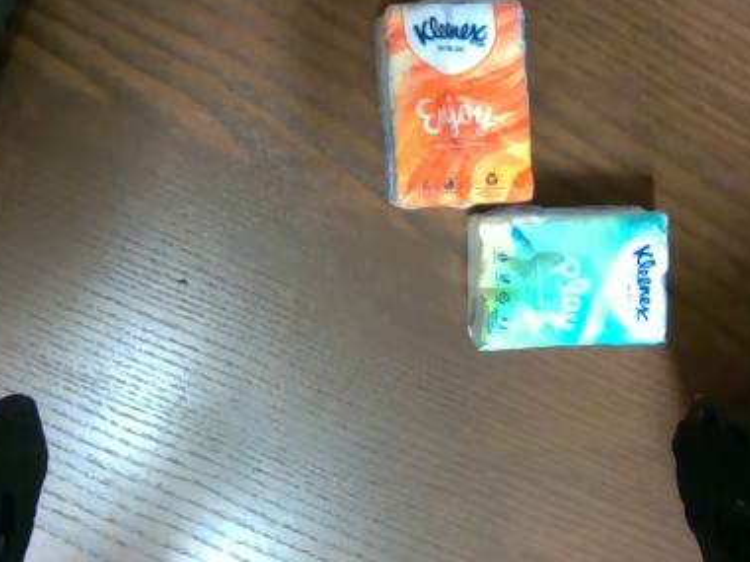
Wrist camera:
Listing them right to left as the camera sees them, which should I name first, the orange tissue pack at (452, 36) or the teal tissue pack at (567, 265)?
the teal tissue pack

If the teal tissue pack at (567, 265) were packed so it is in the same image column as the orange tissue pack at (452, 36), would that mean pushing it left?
yes

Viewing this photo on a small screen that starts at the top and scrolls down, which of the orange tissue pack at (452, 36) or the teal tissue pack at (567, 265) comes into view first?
the orange tissue pack

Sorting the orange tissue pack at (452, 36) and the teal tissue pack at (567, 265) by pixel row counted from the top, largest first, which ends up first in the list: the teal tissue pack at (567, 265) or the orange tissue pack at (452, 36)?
the teal tissue pack

